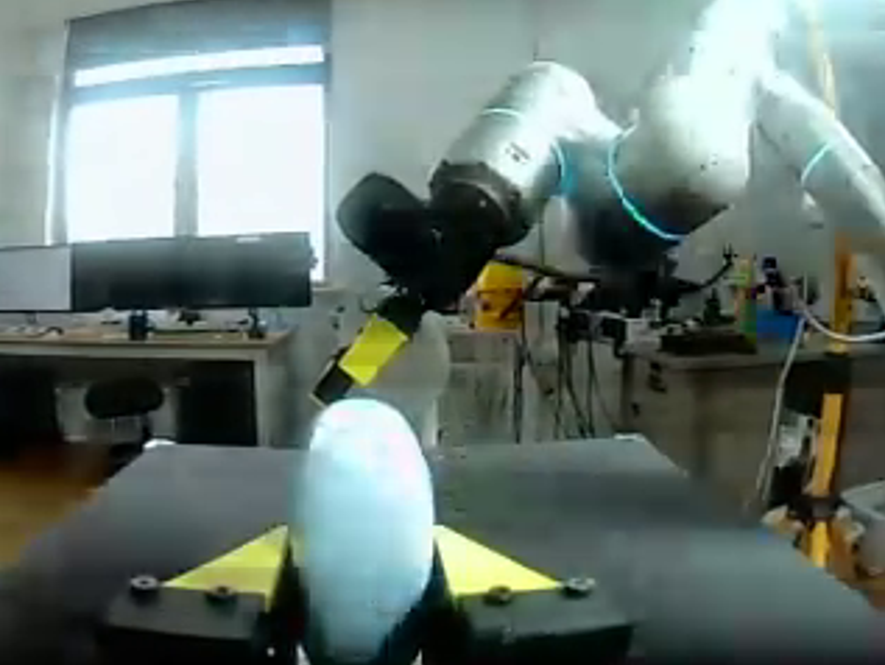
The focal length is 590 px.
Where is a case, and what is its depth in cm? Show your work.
Pixel: (361, 540)
Edges: (291, 542), (434, 542)
Size in the image = 434 − 291 = 143 px
True size ≈ 2.5 cm
Depth = focal length × true size ÷ size in the image = 590 × 2.5 ÷ 143 = 10.3 cm
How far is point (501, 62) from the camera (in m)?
2.715
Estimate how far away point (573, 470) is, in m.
0.638
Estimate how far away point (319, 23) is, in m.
2.787
